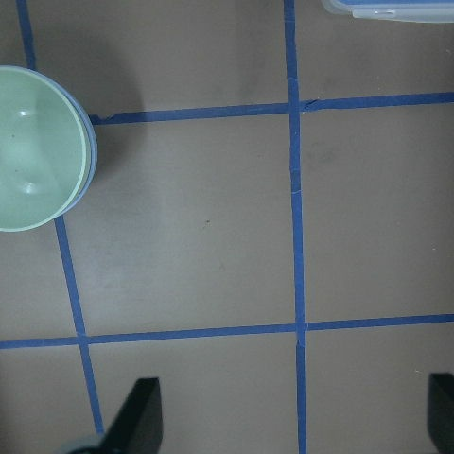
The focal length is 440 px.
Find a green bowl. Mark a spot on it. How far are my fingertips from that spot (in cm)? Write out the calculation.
Where the fingertips would meet: at (291, 385), depth ≈ 16.0 cm
Green bowl: at (23, 144), depth ≈ 41.9 cm
Ahead = object depth − fingertip depth = 41.9 − 16.0 = 25.9 cm
Right of the fingertips ≈ -23.7 cm
Down from the fingertips ≈ -13.7 cm
Distance = √(ahead² + right² + down²) = √(25.9² + (-23.7)² + (-13.7)²) = 37.7 cm
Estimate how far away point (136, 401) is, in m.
0.129
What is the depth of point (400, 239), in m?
0.464
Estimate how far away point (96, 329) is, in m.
0.492
